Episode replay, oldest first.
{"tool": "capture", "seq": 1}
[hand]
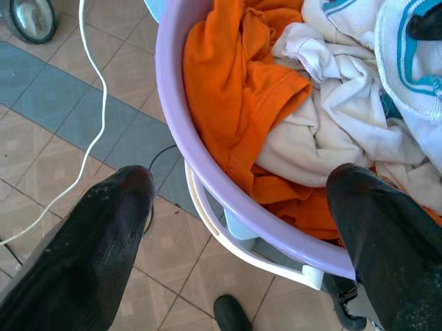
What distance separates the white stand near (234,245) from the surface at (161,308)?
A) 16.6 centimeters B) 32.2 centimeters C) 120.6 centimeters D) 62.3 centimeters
D
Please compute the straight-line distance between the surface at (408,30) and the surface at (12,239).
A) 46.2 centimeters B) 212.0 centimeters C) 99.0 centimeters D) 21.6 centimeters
C
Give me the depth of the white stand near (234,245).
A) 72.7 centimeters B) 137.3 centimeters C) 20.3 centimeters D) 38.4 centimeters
C
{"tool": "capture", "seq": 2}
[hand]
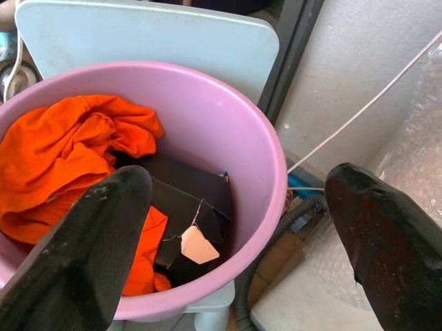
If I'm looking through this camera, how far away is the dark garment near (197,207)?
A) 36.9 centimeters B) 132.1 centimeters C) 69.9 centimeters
A
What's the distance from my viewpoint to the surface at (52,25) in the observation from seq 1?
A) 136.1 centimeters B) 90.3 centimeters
B
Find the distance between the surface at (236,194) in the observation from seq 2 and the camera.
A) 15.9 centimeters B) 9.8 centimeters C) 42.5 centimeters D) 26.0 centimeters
C
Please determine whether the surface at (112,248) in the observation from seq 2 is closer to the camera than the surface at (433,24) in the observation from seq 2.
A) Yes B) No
A
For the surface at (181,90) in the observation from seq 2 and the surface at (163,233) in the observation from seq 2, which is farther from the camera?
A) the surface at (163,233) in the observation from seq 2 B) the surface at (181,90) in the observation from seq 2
B
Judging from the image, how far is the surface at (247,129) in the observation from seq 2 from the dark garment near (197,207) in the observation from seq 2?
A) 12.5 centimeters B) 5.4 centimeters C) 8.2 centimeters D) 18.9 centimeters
A
